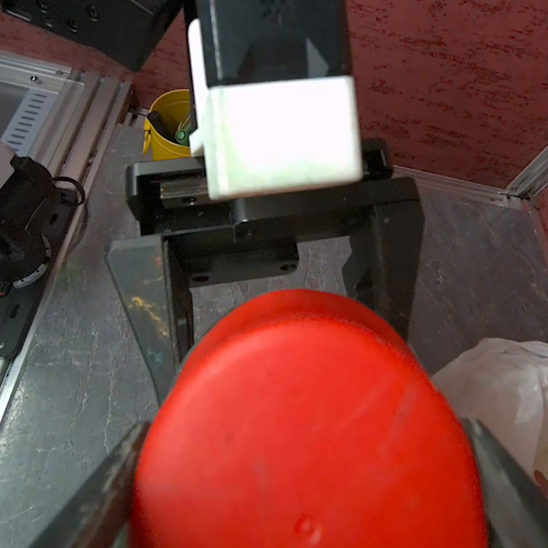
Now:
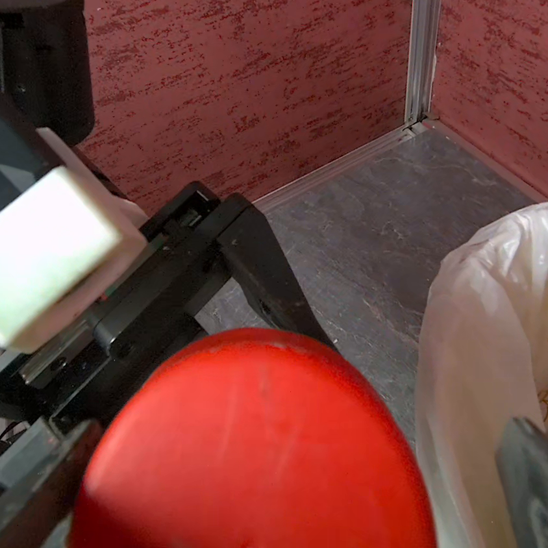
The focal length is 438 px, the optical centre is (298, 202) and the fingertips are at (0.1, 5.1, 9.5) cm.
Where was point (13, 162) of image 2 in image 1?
[319, 45]
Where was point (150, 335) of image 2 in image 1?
[264, 234]
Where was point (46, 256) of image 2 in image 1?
[296, 148]
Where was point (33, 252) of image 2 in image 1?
[290, 132]
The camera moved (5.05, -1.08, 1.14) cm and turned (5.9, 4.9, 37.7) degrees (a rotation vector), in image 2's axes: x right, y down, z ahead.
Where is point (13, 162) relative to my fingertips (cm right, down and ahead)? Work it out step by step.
Match in image 1: (319, 45)
Lens distortion: small
Without the rotation = (319, 45) rotated by (-5.9, -4.9, -37.7) degrees = (200, 121)
Parallax in x = 200 - 13 = 187 px
Pixels from centre = 200 - 298 = -98 px
Depth = (focal length * move right - pixels from centre * move ahead) / parallax = (438 * 5.05 - (-98) * 1.14) / 187 = (2211.9 - (-111.72)) / 187 = 2323.62 / 187 = 12.4 cm
Right of the camera = (x - centre x) * depth / focal length = (13 - 298) * 12.4 / 438 = -8.1 cm
Down from the camera = (y - centre y) * depth / focal length = (162 - 202) * 12.4 / 438 = -1.1 cm
Offset = (right, down, depth) - fingertips = (-8.1, -1.1, 12.4) - (0.1, 5.1, 9.5) = (-8.2, -6.2, 2.9) cm
Would the fingertips close on that exact spot? no
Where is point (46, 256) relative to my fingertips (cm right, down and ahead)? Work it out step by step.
Match in image 1: (296, 148)
Lens distortion: small
Without the rotation = (296, 148) rotated by (-5.9, -4.9, -37.7) degrees = (243, 214)
Parallax in x = 243 - 46 = 197 px
Pixels from centre = 243 - 298 = -55 px
Depth = (focal length * move right - pixels from centre * move ahead) / parallax = (438 * 5.05 - (-55) * 1.14) / 197 = (2211.9 - (-62.7)) / 197 = 2274.6 / 197 = 11.5 cm
Right of the camera = (x - centre x) * depth / focal length = (46 - 298) * 11.5 / 438 = -6.6 cm
Down from the camera = (y - centre y) * depth / focal length = (256 - 202) * 11.5 / 438 = 1.4 cm
Offset = (right, down, depth) - fingertips = (-6.6, 1.4, 11.5) - (0.1, 5.1, 9.5) = (-6.7, -3.7, 2.0) cm
Would the fingertips close on that exact spot? no
